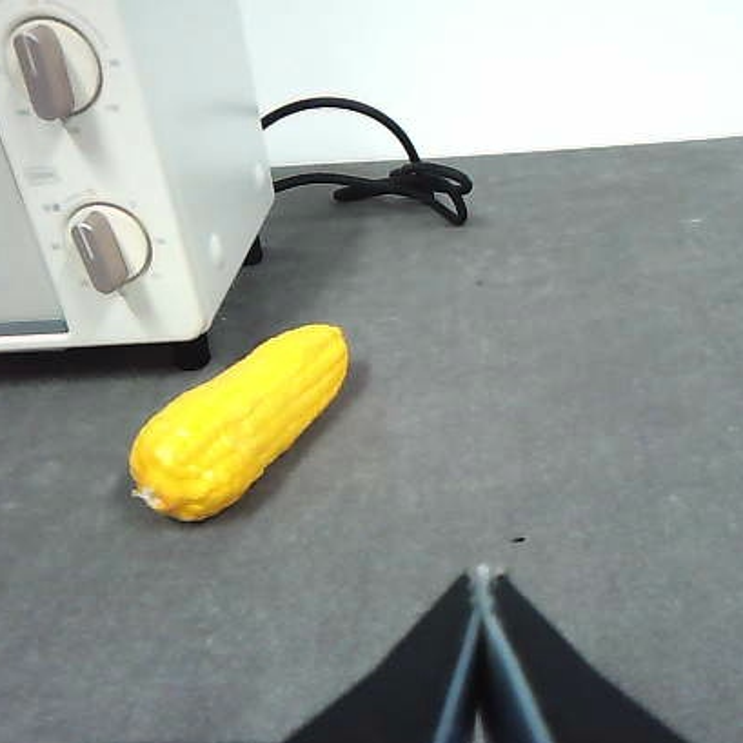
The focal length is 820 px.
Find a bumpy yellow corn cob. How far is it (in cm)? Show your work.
Location: (240, 418)
Edges: (207, 381), (280, 454)
Span in pixels = √((280 - 207)² + (454 - 381)²) = 103 px
Real span ≈ 4.2 cm
Depth = focal length · real span / span in pixels = 820 · 4.2 / 103 = 33.4 cm
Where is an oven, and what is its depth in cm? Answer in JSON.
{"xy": [75, 164], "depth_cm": 35.0}
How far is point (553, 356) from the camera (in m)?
0.434
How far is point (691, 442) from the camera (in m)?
0.363
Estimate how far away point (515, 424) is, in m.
0.381
